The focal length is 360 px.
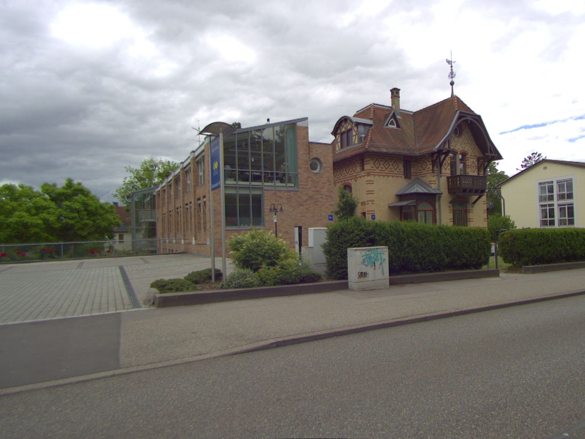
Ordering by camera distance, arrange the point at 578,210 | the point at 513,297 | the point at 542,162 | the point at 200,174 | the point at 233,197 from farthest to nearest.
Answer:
the point at 542,162 > the point at 578,210 > the point at 233,197 > the point at 200,174 > the point at 513,297

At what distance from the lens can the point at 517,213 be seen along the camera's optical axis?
4713 cm

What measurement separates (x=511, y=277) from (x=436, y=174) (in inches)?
524

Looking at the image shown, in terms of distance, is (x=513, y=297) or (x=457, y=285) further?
(x=457, y=285)

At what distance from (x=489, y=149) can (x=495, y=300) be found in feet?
70.3

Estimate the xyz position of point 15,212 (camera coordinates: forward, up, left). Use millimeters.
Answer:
(34818, 667, 25274)

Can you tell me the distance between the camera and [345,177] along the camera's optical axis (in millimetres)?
25279

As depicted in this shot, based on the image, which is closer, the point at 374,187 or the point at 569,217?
the point at 374,187

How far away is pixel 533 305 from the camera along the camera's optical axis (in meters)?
7.51

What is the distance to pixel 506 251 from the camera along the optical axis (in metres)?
14.1

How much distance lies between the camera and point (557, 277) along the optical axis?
11452 millimetres

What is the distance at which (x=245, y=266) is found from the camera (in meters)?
9.19

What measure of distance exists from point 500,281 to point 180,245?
2039cm

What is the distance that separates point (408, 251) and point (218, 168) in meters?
6.07

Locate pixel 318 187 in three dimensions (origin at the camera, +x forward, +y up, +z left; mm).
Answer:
(21403, 1820, -1550)

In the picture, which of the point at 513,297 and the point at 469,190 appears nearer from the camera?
the point at 513,297

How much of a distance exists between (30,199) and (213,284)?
1411 inches

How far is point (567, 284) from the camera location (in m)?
9.91

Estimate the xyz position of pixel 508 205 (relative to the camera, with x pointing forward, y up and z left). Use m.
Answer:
(48.27, 1.85, -30.13)

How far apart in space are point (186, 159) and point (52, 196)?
25.7 metres

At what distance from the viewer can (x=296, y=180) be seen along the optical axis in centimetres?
2074

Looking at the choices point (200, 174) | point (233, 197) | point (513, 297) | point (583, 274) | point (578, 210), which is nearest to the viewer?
point (513, 297)

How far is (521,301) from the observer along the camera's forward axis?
7.85 m
